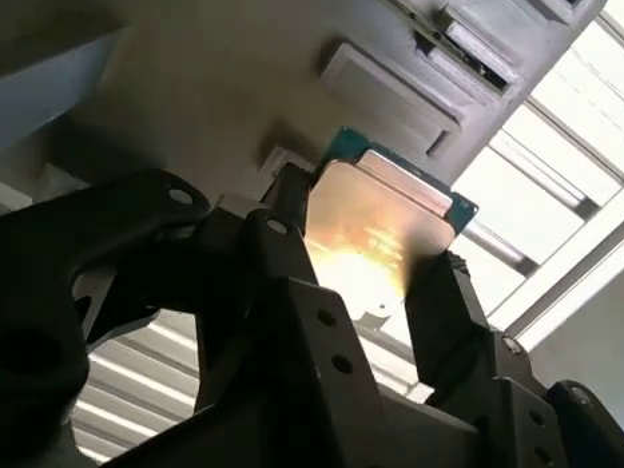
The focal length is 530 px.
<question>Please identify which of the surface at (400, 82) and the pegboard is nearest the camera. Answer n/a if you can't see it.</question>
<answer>n/a</answer>
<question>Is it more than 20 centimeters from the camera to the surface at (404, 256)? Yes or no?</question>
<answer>no</answer>
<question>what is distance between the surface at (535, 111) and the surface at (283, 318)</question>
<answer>roughly 18.1 centimeters</answer>
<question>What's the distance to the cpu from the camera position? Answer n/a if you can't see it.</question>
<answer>roughly 14.4 centimeters</answer>
